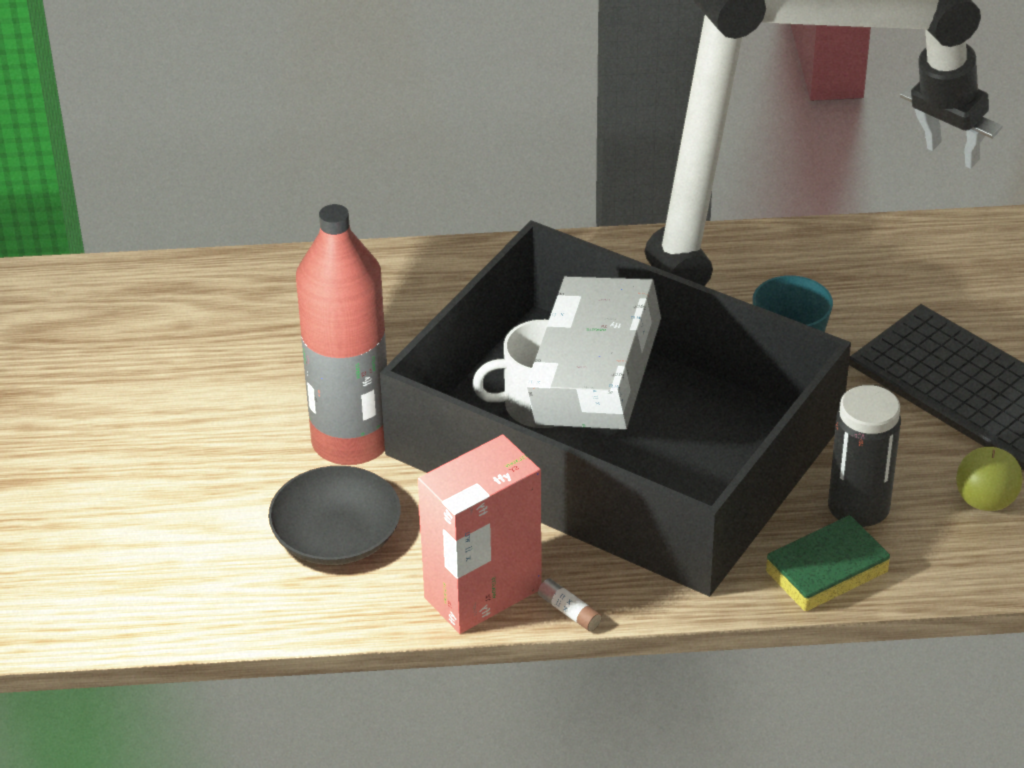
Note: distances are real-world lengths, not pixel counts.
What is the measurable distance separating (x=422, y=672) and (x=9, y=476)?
1.152 m

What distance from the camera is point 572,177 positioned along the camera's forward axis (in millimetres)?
4601

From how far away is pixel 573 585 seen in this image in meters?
2.564

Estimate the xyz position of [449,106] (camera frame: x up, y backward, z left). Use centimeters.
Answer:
(52.8, -476.9, 11.9)

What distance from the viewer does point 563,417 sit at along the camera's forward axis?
2606 mm

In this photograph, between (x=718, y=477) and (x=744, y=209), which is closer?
(x=718, y=477)

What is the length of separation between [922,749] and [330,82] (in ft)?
6.251

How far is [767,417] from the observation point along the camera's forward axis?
2.741m

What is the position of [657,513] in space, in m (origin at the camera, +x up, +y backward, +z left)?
(-0.130, -2.517, -0.146)

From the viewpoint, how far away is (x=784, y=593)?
8.372 ft

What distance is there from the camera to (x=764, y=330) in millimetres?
2704

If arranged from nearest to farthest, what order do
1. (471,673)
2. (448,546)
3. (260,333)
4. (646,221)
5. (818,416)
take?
1. (448,546)
2. (818,416)
3. (260,333)
4. (471,673)
5. (646,221)

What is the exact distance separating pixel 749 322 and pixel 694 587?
0.323 m

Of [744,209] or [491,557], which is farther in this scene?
[744,209]

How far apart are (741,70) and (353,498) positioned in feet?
7.848

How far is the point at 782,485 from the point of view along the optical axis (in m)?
2.626

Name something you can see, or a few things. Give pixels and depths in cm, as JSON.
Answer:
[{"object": "sponge", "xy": [827, 563], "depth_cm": 254.7}, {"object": "jar", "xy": [864, 455], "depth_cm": 254.3}]

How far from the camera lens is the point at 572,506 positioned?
258.5 centimetres
